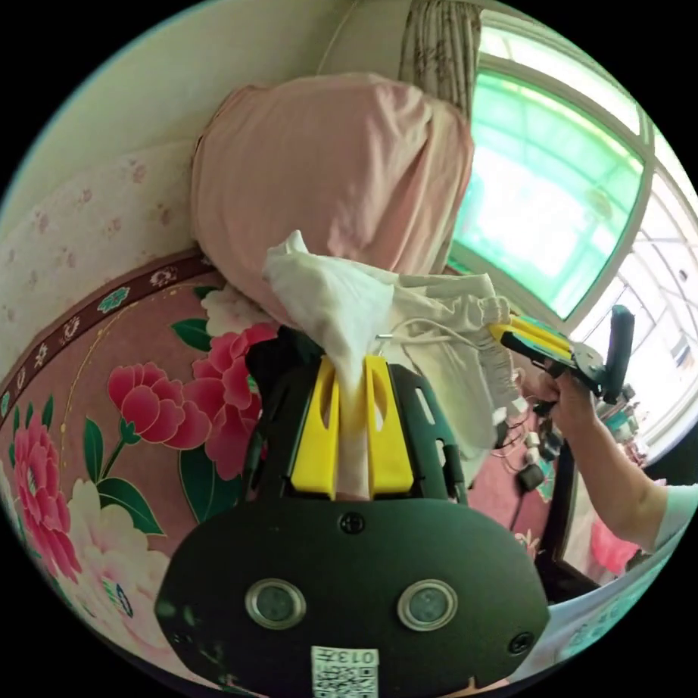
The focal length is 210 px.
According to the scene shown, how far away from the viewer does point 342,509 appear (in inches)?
1.86

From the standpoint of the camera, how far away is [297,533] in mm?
41

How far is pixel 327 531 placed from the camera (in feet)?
0.14

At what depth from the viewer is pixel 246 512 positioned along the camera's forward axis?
45 mm
